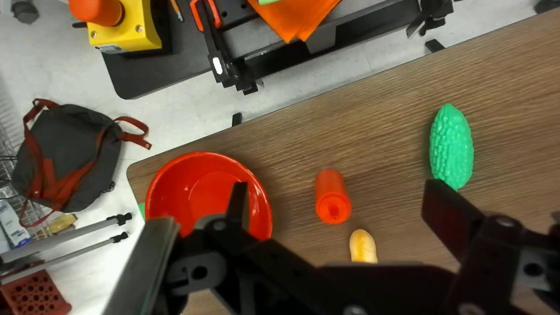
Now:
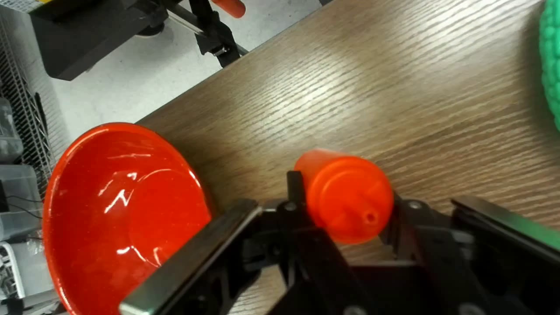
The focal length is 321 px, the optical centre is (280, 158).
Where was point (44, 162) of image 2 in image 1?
out of view
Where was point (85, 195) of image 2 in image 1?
[167, 191]
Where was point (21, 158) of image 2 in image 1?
out of view
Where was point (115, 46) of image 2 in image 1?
[177, 83]
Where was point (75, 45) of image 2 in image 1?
[145, 79]
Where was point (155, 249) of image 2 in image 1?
hidden
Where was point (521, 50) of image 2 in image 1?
[426, 137]
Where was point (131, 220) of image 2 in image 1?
[192, 205]
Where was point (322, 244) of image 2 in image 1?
on the gripper
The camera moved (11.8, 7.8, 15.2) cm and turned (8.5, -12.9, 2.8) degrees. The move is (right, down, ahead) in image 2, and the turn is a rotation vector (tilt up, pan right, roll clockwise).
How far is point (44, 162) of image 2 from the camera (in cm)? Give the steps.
In image 1: out of view, so can't triangulate
Depth ≈ 132.7 cm
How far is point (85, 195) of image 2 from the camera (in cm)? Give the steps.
In image 1: (167, 191)
Lens distortion: small
With the camera's turn undone = (167, 191) rotated by (-8.5, 12.9, -2.8) degrees = (244, 241)
Parallax in x = 244 − 85 = 159 px
Pixels from centre = 244 − 280 = -36 px
Depth = (focal length × move right − pixels from centre × move ahead) ÷ parallax = (321 × 11.8 − (-36) × 15.2) ÷ 159 = (3787.8 − (-547.2)) ÷ 159 = 4335 ÷ 159 = 27.3 cm
